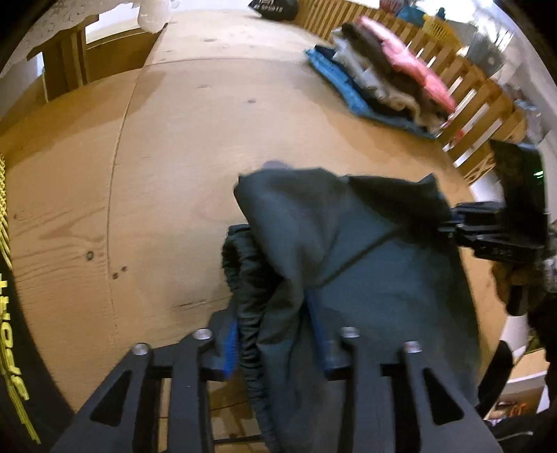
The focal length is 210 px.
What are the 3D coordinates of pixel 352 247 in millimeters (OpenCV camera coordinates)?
(57, 8, 151)

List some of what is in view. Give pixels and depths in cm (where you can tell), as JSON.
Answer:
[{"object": "wooden fence", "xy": [469, 87]}, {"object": "round wooden table", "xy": [173, 156], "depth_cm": 16.3}, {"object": "dark grey-green garment", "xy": [348, 251], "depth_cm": 14.8}]

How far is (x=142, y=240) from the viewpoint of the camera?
12.8 centimetres

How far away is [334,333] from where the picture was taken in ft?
0.255

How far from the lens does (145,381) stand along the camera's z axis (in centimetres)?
5.0

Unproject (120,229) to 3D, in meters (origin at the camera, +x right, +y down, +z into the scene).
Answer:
(-0.113, -0.005, 0.126)

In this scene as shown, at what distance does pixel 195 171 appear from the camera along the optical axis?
162 millimetres

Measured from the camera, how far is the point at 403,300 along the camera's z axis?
14.7 centimetres

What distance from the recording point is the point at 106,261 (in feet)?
0.372

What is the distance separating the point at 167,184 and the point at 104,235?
0.213 feet

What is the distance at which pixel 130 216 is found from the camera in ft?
0.433

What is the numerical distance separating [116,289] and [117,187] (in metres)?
0.084

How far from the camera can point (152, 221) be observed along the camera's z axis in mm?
136

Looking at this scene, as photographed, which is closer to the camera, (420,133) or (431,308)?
(431,308)

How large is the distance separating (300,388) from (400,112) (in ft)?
1.388

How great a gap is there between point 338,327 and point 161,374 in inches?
2.95

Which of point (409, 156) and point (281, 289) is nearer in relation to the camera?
point (281, 289)
